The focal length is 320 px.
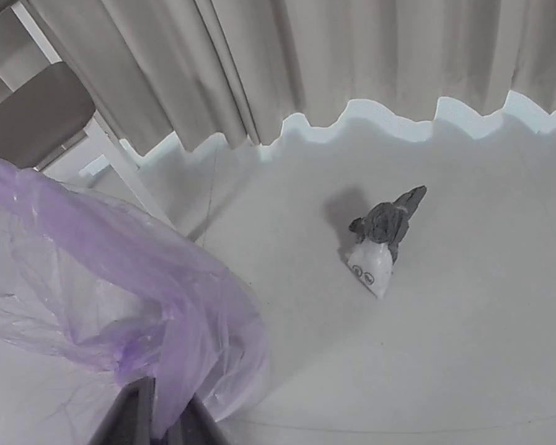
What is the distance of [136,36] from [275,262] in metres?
0.593

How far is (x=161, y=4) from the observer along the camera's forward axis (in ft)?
1.938

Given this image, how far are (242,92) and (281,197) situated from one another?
26.8 centimetres

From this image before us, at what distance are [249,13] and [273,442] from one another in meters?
0.807

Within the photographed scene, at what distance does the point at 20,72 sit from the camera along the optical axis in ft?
2.108

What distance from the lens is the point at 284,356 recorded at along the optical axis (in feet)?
1.975

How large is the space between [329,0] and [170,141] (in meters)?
0.642

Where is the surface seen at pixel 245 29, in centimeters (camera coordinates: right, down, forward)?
(-4.4, -39.1, 60.5)

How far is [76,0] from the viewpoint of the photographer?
0.545m

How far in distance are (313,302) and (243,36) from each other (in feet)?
1.808

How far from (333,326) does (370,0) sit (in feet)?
2.173

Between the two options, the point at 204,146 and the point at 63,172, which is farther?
the point at 204,146

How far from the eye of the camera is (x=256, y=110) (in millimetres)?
776

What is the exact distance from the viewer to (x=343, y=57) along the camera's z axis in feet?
2.452

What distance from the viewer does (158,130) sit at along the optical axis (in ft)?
3.037

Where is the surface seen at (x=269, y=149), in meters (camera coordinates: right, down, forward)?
(-0.019, -0.199, 0.898)

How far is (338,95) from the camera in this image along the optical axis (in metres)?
0.818

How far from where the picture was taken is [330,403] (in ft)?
1.802

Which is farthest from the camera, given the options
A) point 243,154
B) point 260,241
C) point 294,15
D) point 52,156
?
point 243,154

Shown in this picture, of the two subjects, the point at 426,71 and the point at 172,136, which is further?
the point at 172,136

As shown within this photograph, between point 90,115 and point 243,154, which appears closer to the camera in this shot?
point 90,115

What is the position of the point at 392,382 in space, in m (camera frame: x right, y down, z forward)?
(0.215, 0.272, 0.555)

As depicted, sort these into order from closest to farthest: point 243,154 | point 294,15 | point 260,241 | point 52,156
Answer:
point 52,156, point 294,15, point 260,241, point 243,154
